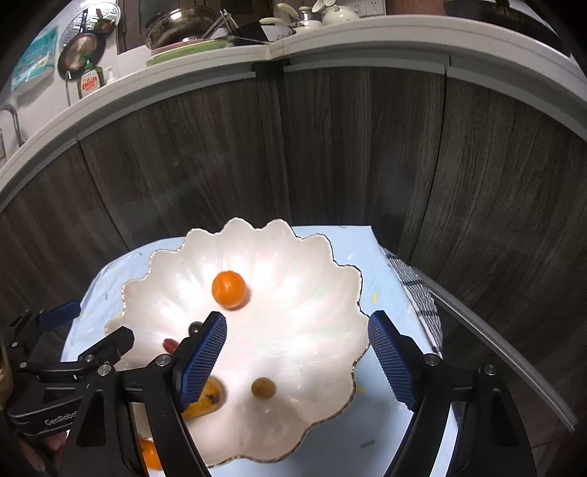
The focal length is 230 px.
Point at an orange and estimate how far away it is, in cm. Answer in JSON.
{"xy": [229, 287], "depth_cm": 24.8}
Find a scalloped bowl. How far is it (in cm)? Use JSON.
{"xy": [298, 333], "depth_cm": 23.8}
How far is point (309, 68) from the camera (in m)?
0.313
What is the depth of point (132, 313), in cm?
21.5
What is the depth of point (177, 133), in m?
0.359
